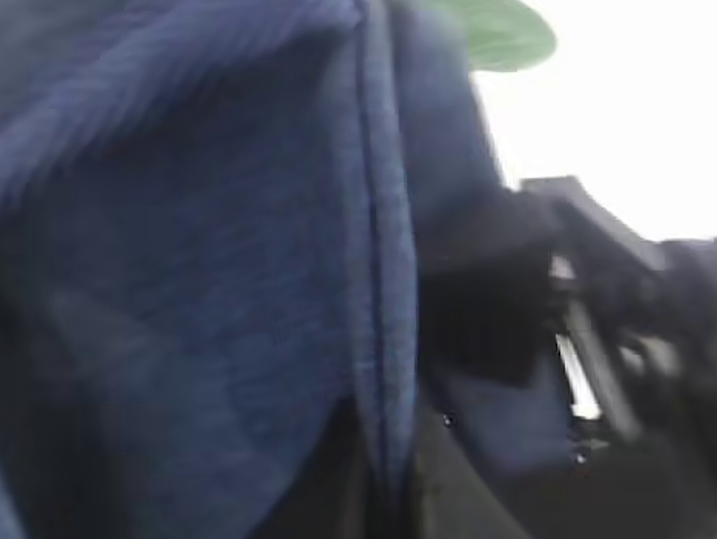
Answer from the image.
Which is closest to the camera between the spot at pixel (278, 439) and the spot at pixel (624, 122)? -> the spot at pixel (278, 439)
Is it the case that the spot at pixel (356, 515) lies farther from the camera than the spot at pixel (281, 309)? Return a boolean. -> false
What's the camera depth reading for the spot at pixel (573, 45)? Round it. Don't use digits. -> forty centimetres
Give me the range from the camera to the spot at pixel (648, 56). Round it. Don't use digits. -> forty-two centimetres
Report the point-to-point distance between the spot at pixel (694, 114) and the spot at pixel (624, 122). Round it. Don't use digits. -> six centimetres
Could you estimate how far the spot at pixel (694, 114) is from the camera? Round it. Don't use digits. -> forty-four centimetres
